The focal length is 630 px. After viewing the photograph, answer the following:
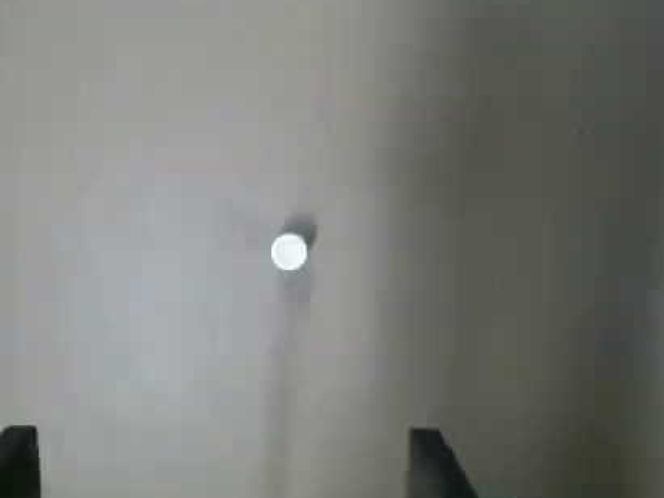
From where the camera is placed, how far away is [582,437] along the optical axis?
2.214 feet

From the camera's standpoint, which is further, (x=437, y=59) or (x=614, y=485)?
(x=614, y=485)

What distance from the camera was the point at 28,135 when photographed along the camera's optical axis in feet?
1.960

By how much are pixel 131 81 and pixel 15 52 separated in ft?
0.396

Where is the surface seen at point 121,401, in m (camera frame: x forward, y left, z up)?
(0.643, 0.221, -0.161)

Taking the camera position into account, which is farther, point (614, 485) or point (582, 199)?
point (614, 485)

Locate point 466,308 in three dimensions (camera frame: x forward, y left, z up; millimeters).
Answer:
(648, -132, -59)

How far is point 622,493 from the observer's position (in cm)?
68.6

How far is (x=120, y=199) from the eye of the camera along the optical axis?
61.2cm

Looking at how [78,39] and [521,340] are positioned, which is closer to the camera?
[78,39]

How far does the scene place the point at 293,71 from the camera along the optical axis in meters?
0.605

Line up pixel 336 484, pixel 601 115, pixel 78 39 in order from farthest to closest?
pixel 336 484
pixel 601 115
pixel 78 39

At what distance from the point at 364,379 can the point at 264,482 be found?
155 mm

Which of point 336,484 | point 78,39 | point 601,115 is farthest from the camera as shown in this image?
point 336,484

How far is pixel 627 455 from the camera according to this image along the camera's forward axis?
2.233 ft

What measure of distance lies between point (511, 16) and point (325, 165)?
224mm

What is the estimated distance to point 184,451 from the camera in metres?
0.654

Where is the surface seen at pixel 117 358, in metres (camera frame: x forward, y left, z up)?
(0.636, 0.224, -0.114)

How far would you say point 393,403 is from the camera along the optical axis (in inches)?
25.93

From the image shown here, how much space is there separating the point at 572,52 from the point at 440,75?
0.414ft

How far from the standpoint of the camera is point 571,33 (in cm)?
61.5

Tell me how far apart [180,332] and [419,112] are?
32.5 centimetres

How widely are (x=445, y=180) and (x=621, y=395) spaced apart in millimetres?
284
